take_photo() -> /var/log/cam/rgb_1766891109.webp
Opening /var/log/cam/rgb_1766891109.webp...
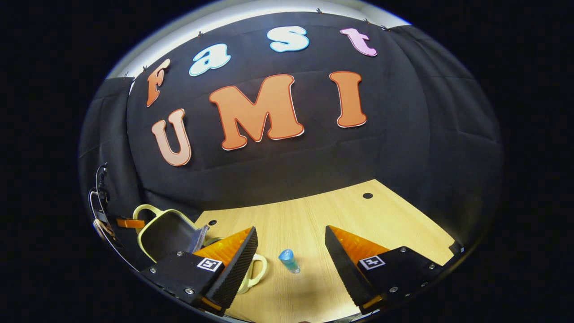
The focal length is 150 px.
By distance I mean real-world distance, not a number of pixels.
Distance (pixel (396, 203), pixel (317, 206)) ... 39.5 cm
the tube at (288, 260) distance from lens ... 28.2 cm
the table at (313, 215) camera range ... 61.5 cm
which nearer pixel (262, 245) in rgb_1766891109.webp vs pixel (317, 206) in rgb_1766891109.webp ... pixel (262, 245) in rgb_1766891109.webp
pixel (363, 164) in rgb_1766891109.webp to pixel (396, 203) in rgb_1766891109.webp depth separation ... 18.3 cm
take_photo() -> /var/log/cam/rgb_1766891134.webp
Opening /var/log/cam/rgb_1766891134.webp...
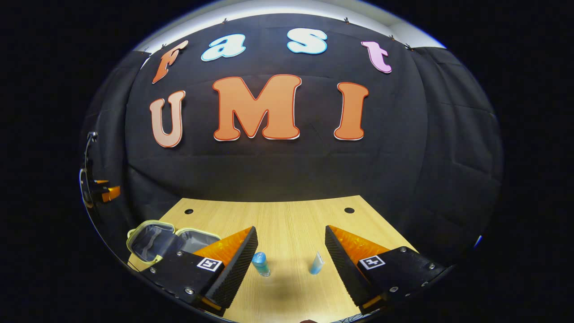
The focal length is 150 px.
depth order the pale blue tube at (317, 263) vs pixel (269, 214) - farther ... pixel (269, 214)
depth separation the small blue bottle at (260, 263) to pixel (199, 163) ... 34.1 cm
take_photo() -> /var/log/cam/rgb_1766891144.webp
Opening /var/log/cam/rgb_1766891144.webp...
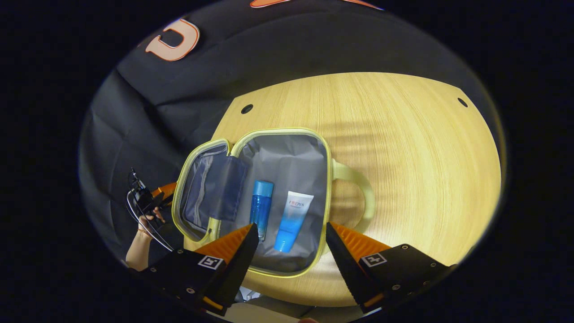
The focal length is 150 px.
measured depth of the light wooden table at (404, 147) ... 23.1 cm
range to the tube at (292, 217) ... 22.4 cm
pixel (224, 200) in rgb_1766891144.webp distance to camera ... 24.7 cm
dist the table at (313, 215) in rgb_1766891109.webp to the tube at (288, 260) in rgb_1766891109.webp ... 35.2 cm
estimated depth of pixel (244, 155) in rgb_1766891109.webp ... 62.3 cm
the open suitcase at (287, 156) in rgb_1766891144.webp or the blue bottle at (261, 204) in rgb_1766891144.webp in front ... the blue bottle
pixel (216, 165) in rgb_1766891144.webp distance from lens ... 35.9 cm
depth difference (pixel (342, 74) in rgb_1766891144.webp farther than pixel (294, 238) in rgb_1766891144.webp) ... 19.0 cm
